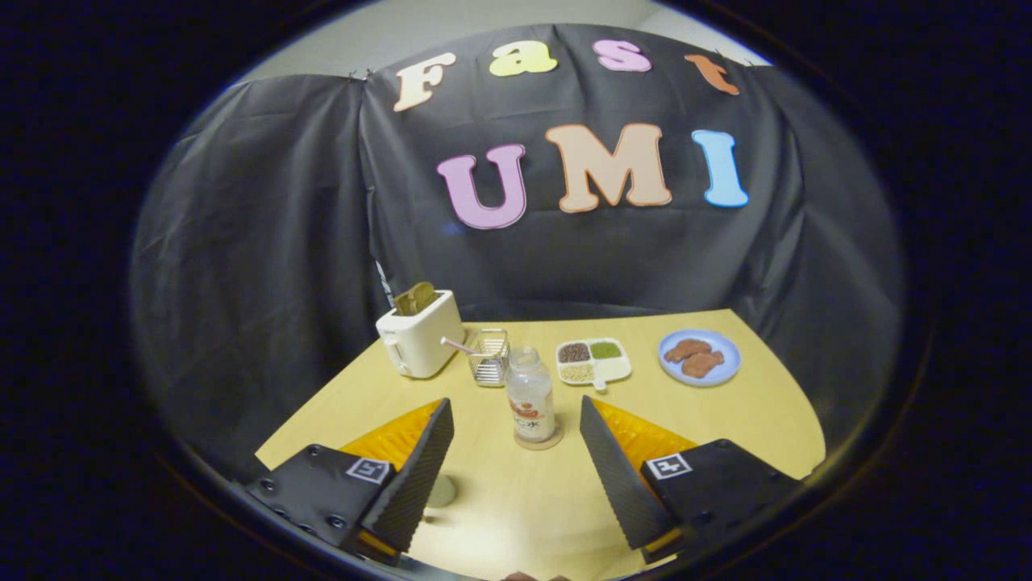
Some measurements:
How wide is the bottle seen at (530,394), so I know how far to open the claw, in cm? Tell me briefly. 5.9 cm
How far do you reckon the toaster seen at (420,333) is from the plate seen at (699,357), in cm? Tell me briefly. approx 61.3 cm
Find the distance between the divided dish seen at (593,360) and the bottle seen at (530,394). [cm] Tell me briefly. It comes to 27.5 cm.
